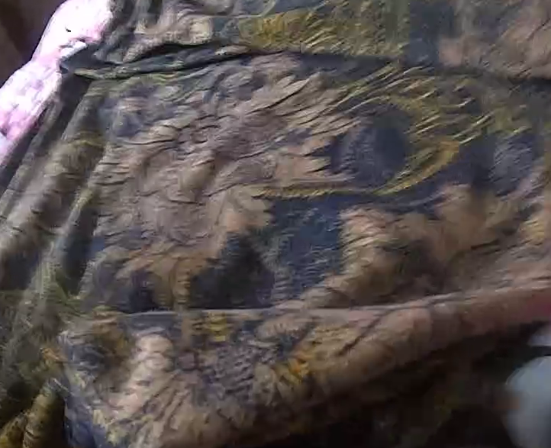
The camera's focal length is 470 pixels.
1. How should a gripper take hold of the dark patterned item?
Pinch a raised fold gently
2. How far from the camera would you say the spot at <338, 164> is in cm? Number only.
18.4
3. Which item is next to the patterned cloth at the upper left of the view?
A pink and white item
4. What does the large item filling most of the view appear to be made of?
Woven or textured fabric
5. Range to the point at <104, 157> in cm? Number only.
26.3
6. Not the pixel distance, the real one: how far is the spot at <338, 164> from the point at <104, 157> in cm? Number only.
15.0
